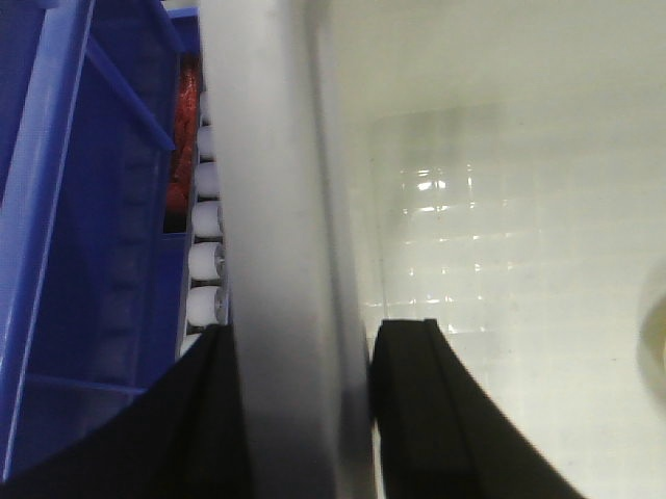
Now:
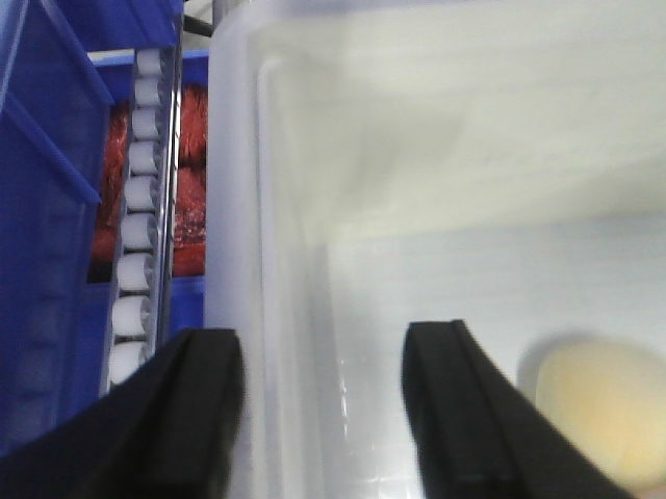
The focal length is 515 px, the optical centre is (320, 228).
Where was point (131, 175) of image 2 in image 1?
[202, 124]
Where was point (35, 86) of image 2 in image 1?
[112, 30]
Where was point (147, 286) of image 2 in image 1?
[220, 234]
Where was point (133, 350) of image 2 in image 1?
[208, 294]
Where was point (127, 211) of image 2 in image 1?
[199, 160]
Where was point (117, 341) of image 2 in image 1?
[192, 286]
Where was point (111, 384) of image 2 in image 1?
[188, 325]
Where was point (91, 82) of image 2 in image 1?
[163, 29]
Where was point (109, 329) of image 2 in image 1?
[185, 274]
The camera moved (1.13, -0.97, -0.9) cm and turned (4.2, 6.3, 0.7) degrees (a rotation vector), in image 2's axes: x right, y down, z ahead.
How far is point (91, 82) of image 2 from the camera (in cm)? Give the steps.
Same point in image 1: (163, 29)
Lens distortion: small
Corrected for the turn = (163, 29) rotated by (-4.2, -6.3, -0.7) degrees = (101, 67)
Parallax in y = 67 - 82 = -15 px
Pixels from centre = 67 - 228 = -161 px
Depth = (focal length * move down - pixels from centre * move ahead) / parallax = (515 * (-0.97) - (-161) * (-0.9)) / (-15) = (-499.55 - 144.9) / (-15) = -644.45 / (-15) = 43.0 cm
